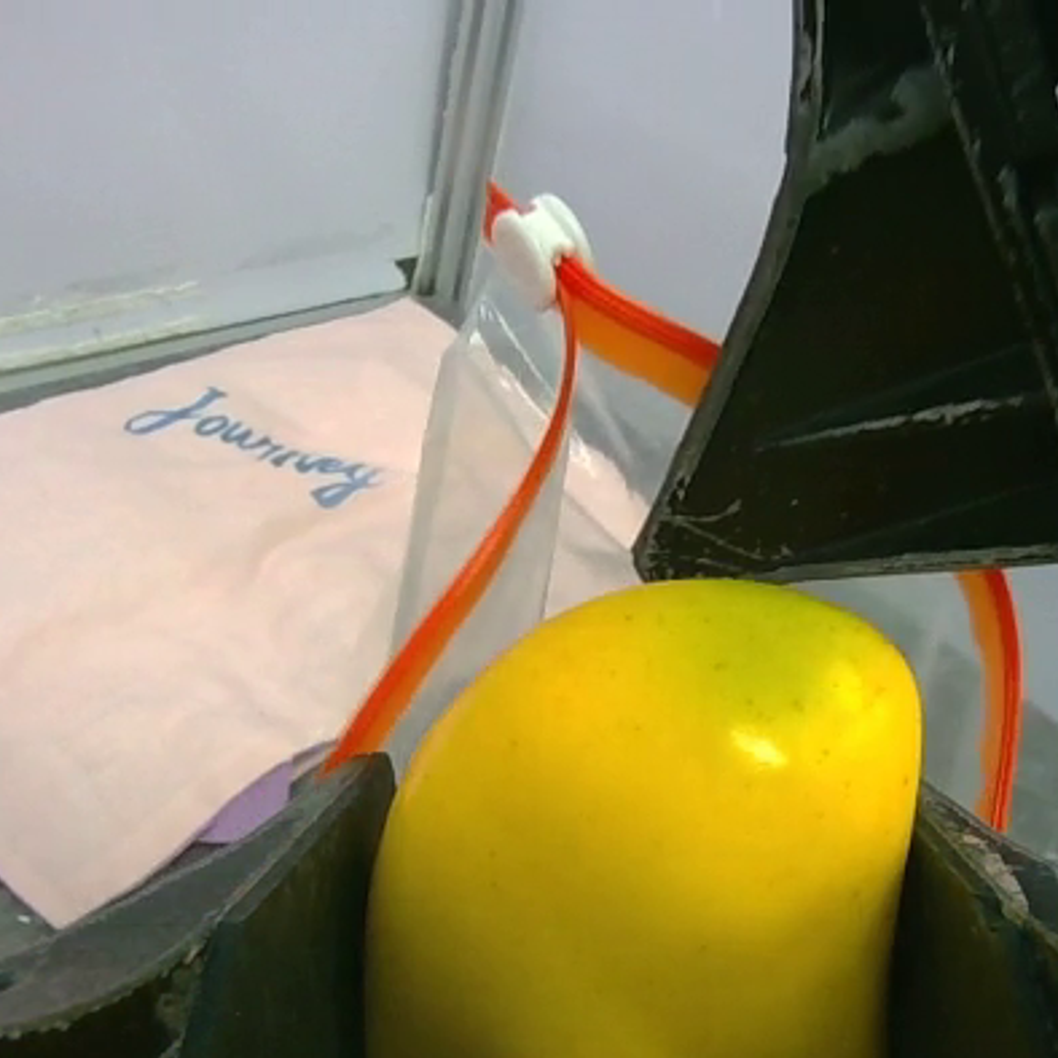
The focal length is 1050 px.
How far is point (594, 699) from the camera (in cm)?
10.2
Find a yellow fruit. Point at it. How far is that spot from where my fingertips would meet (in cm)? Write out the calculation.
Where the fingertips would meet: at (625, 778), depth ≈ 14.9 cm
Yellow fruit: at (635, 898), depth ≈ 9.6 cm
Forward = object depth - fingertip depth = 9.6 - 14.9 = -5.3 cm
Right of the fingertips ≈ 0.2 cm
Down from the fingertips ≈ 0.4 cm
Distance = sqrt(forward^2 + right^2 + down^2) = sqrt((-5.3)^2 + 0.2^2 + 0.4^2) = 5.3 cm
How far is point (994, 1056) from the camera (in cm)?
9.0
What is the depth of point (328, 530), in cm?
53.2
